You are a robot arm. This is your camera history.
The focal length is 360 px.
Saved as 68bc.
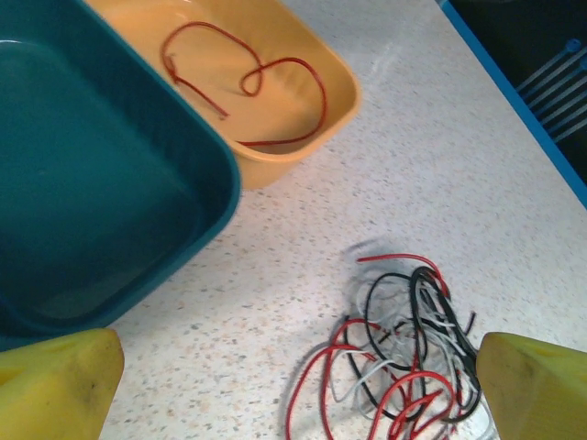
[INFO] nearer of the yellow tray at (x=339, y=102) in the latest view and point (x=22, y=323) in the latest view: point (x=22, y=323) in the latest view
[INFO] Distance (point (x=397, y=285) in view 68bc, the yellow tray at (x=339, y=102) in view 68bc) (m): 0.177
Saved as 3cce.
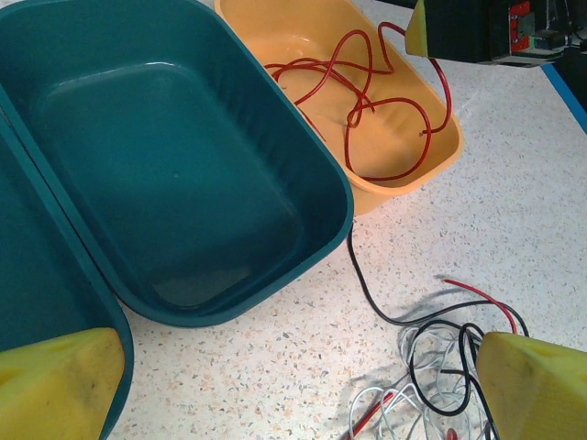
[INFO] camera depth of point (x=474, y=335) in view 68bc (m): 0.332
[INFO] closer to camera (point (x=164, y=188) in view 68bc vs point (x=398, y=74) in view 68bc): point (x=164, y=188) in view 68bc
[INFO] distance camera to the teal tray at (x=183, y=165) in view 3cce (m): 0.286
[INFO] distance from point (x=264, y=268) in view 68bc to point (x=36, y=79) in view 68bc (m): 0.224
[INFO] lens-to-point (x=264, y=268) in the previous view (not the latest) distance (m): 0.279
